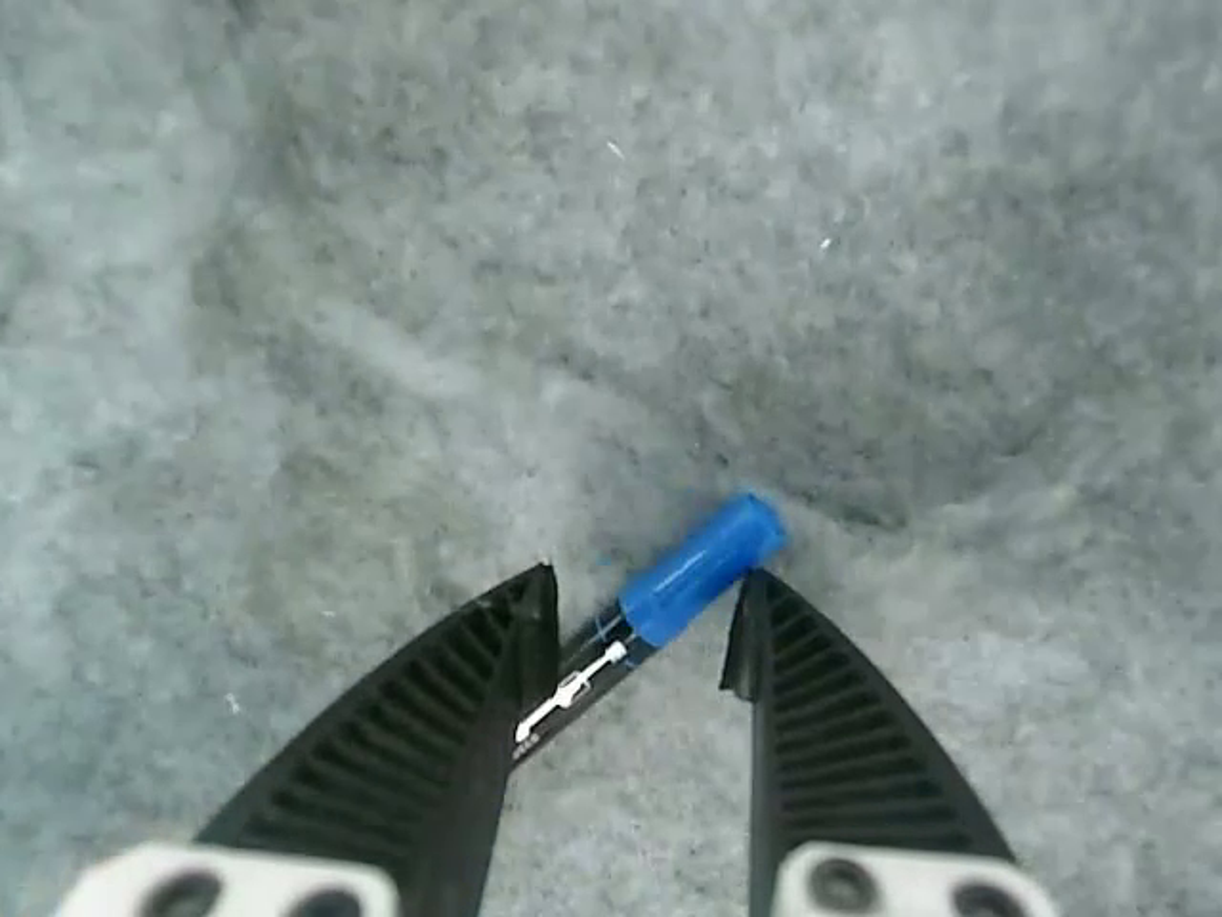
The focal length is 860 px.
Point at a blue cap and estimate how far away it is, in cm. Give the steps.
Pixel: (663, 597)
Edges: (632, 625), (771, 508)
Size in the image = √((771 - 632)² + (625 - 508)²) = 182 px
Actual size ≈ 2.8 cm
Distance = focal length · actual size / size in the image = 860 · 2.8 / 182 = 13.2 cm
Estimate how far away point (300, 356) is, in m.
0.138
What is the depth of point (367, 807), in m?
0.086
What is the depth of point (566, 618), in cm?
14.4
